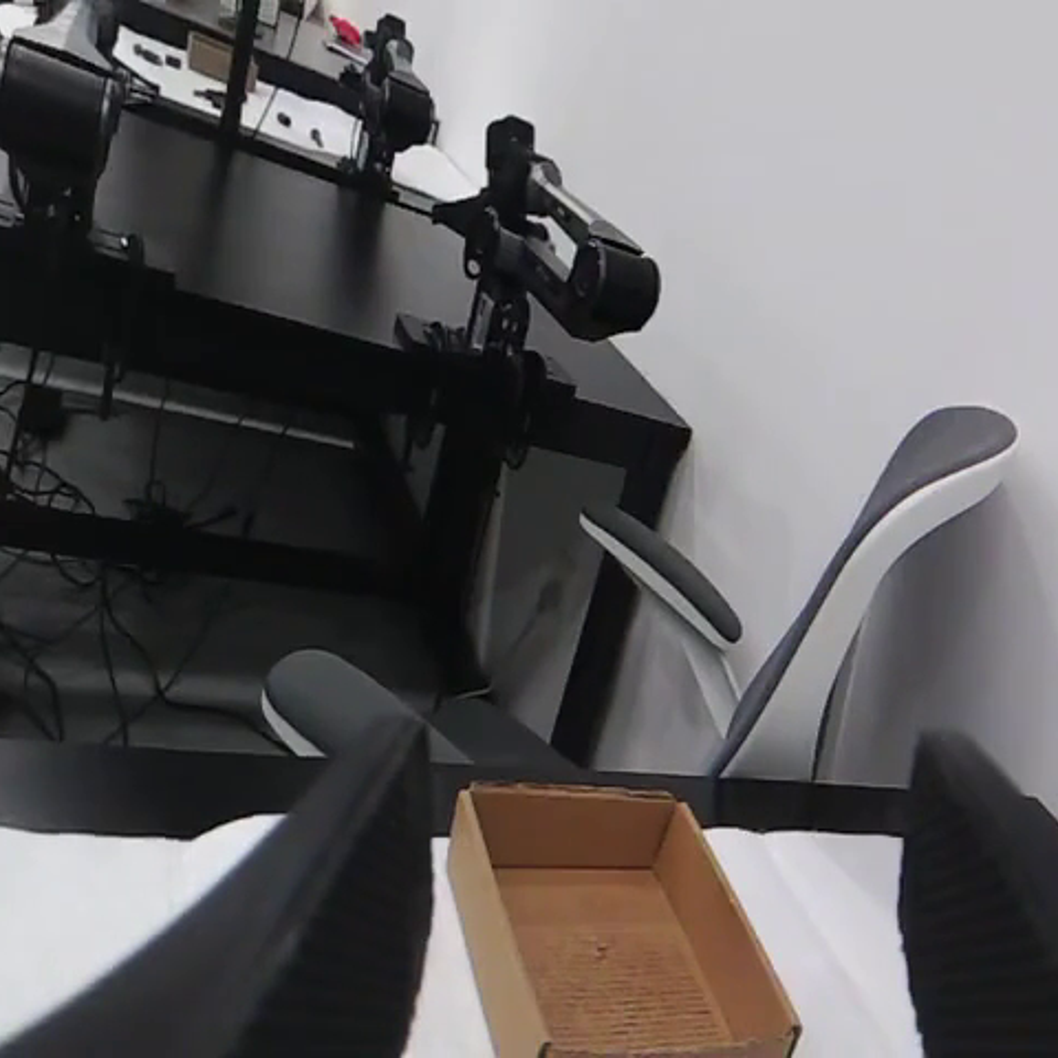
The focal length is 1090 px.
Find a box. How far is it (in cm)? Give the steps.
Location: (494, 884)
Endpoints: (461, 921), (750, 921)
Size in pixels = 750 − 461 = 289 px
Physical size ≈ 12.3 cm
Depth = focal length × physical size ÷ size in pixels = 1090 × 12.3 ÷ 289 = 46.4 cm
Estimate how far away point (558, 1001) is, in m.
0.432
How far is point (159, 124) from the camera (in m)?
1.365
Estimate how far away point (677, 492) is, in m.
1.168
